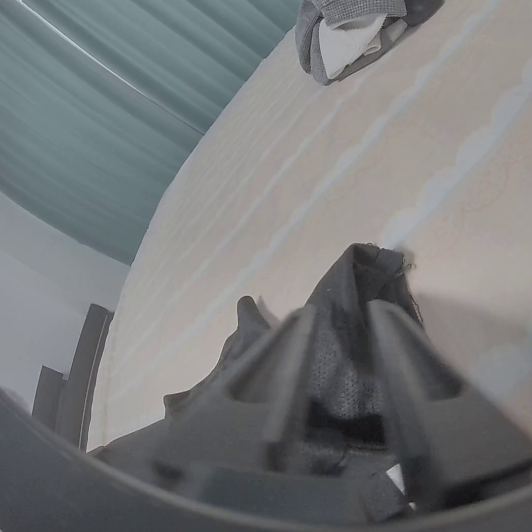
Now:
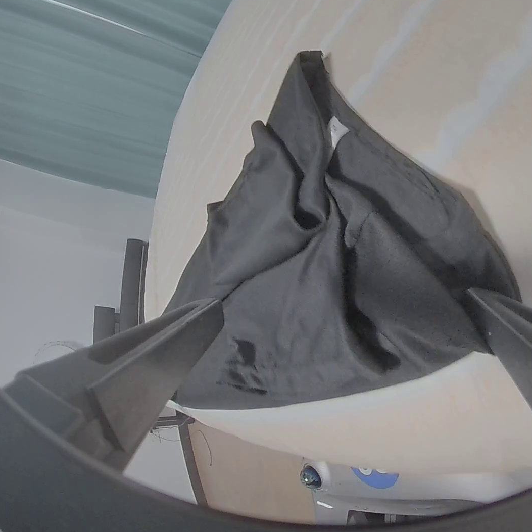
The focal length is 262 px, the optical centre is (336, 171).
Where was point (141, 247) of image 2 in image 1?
[103, 316]
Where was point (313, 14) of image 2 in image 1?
[368, 153]
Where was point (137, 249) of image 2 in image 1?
[99, 317]
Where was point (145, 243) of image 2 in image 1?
[108, 315]
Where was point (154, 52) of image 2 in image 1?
[156, 120]
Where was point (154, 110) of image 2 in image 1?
[145, 178]
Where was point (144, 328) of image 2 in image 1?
on the gripper
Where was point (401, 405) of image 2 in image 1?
out of view
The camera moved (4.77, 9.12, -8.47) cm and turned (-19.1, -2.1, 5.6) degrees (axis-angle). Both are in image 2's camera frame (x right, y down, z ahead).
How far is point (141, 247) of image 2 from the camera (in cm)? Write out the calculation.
Match in image 1: (103, 316)
Lens distortion: too large to triangulate
Depth by eye ≈ 198.3 cm
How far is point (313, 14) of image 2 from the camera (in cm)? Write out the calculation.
Match in image 1: (368, 153)
Lens distortion: too large to triangulate
Depth by eye ≈ 24.9 cm
